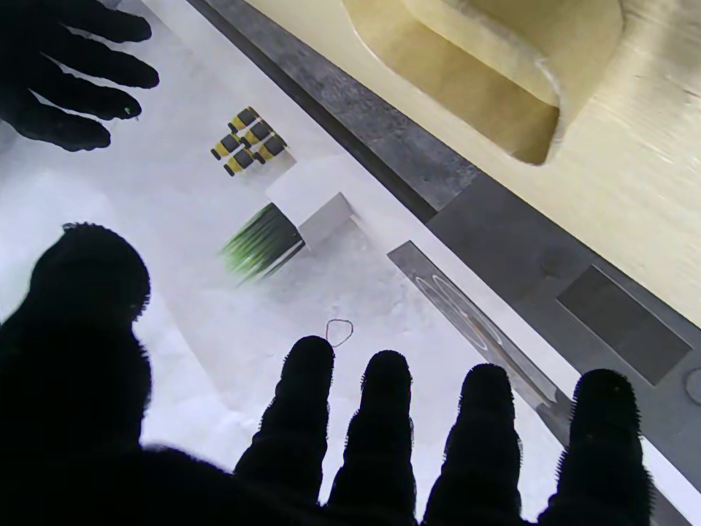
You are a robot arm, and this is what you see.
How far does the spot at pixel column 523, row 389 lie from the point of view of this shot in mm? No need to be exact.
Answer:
433 mm
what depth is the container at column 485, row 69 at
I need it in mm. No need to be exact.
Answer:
268 mm
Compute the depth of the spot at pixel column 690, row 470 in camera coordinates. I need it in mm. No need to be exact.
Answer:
385 mm
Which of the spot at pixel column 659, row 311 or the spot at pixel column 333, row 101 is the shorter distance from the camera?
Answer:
the spot at pixel column 659, row 311
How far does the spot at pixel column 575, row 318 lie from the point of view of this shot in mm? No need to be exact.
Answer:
439 mm
